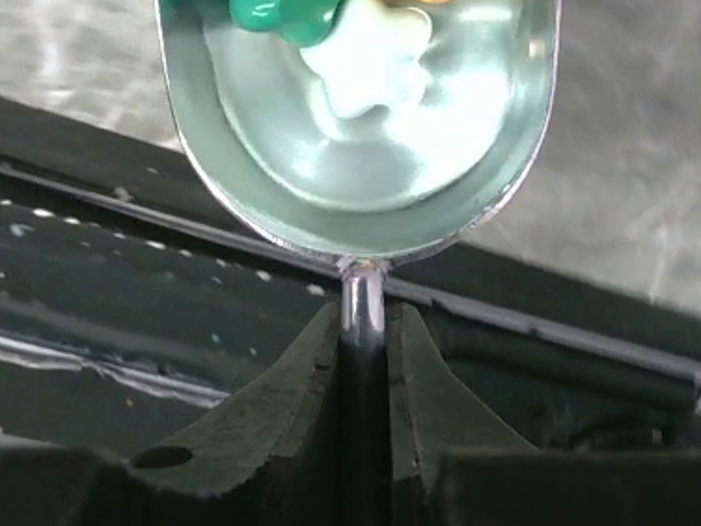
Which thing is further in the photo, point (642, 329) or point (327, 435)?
point (642, 329)

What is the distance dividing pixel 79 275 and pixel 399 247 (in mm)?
203

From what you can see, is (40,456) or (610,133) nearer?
(40,456)

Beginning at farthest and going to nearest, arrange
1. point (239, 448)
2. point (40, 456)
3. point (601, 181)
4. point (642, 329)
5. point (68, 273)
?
point (642, 329) > point (68, 273) > point (601, 181) > point (239, 448) > point (40, 456)

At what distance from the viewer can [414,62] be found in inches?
4.45

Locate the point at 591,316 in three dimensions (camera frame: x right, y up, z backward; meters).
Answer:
(0.101, -0.022, -0.304)

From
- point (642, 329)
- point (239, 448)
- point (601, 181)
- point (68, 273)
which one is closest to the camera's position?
point (239, 448)

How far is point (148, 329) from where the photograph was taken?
29.9cm

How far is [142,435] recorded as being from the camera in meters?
0.326

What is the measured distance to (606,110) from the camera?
0.246 m

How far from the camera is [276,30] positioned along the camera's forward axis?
0.111m

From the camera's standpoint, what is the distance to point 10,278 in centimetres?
28.8

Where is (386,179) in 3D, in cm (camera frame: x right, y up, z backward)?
(0.6, 1.3, -11.8)

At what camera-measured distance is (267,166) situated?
0.120m

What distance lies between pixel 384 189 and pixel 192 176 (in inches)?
6.38

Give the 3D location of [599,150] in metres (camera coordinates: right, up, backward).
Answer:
(0.088, 0.040, -0.254)

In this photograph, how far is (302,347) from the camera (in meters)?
0.120

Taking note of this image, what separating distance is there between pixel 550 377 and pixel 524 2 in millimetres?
220

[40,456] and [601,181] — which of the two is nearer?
[40,456]

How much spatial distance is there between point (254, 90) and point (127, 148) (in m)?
0.160

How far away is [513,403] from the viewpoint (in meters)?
0.307

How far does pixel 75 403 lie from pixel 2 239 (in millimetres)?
78
